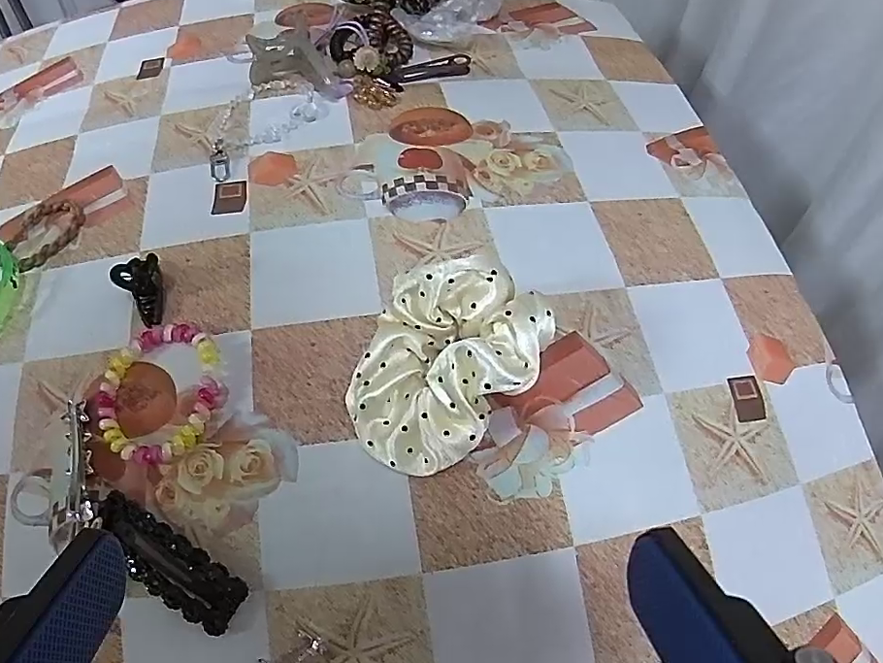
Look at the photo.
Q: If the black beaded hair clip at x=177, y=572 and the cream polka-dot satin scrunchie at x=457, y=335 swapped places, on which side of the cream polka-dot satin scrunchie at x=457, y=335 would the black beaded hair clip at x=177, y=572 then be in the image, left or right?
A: Right
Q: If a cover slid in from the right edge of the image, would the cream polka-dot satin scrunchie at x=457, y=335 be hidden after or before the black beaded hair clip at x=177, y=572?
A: Before
